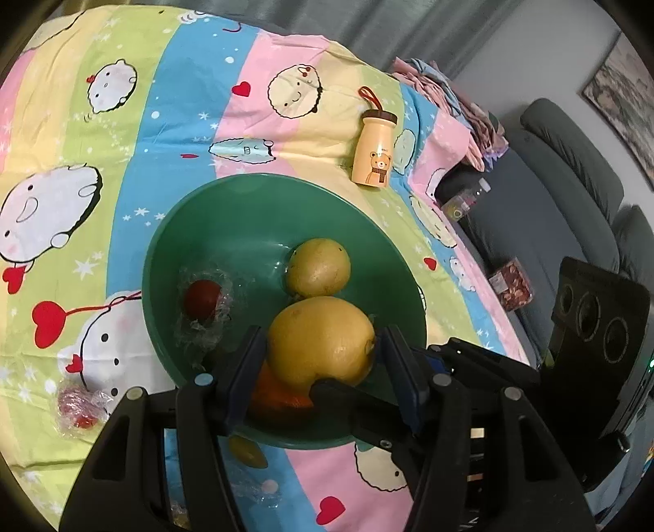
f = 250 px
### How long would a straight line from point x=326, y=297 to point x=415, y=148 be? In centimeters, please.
About 54.9 centimeters.

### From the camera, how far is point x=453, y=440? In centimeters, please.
It's 4.9 centimeters away.

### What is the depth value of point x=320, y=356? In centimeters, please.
Point x=320, y=356 sits about 10.5 centimeters away.

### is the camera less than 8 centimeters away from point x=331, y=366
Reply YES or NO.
NO

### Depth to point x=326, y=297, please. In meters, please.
Roughly 0.129 meters.

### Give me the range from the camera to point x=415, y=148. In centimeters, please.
Point x=415, y=148 sits about 53.4 centimeters away.

